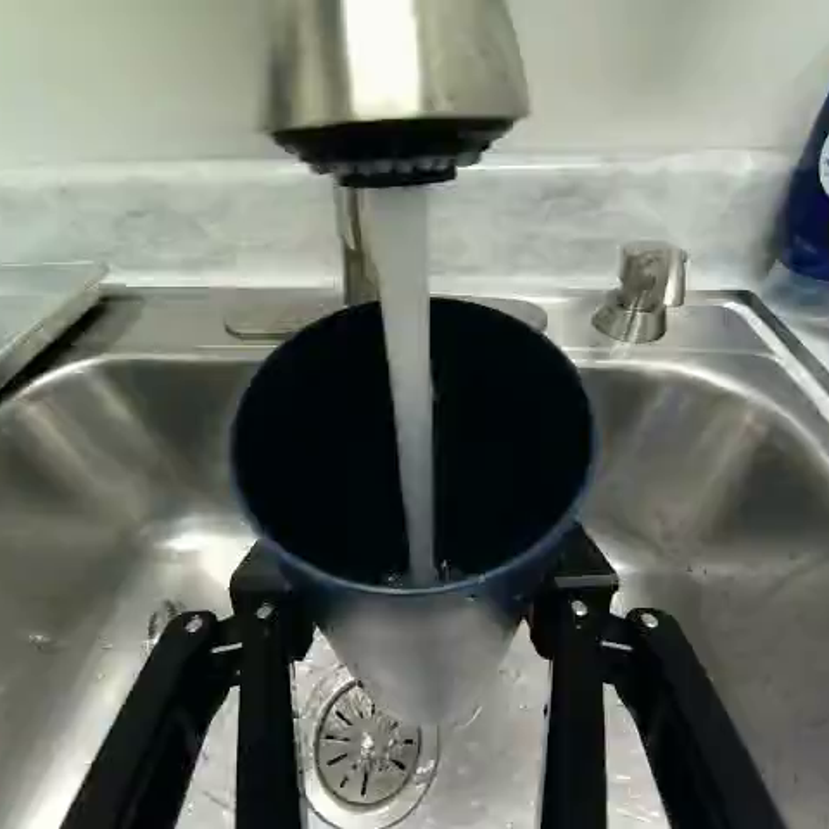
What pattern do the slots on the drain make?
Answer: Lines radiating from the center
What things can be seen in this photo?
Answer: A running faucet, a cup held by black gripper fingers, a metal sink with a drain, a small metal fixture, and part of a blue object.
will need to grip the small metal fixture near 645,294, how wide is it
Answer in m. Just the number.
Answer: 0.044
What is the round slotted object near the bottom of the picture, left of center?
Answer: It is a metal sink drain cover.
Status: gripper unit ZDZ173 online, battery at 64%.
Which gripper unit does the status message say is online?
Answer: ZDZ173
